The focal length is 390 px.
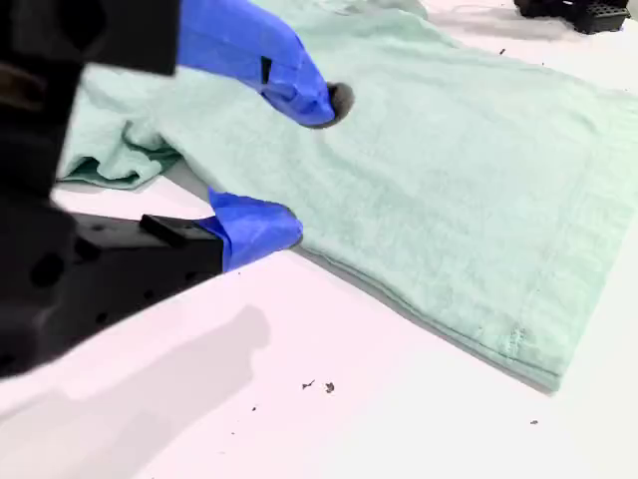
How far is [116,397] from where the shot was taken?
186 millimetres

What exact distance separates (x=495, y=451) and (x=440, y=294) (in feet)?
0.262

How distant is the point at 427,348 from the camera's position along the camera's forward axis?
0.204 meters

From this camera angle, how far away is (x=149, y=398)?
0.186 metres

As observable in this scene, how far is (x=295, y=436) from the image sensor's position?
176 mm

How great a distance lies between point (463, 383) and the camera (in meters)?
0.192

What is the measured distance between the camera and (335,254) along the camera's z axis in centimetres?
23.8

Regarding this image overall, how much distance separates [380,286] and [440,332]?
0.041m

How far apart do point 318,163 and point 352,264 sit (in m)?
0.088

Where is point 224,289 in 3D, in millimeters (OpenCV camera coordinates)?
(-56, 26, 225)

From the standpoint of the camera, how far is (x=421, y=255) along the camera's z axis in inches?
9.25

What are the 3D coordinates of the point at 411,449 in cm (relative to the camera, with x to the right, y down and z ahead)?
(3.9, 9.1, 17.3)

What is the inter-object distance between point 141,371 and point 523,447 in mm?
183

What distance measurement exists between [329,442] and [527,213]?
0.619 ft

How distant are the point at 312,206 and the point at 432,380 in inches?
5.11

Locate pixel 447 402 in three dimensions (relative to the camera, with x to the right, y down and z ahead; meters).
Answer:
(0.060, 0.075, 0.186)

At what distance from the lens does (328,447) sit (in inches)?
6.81

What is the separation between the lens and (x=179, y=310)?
0.216 m
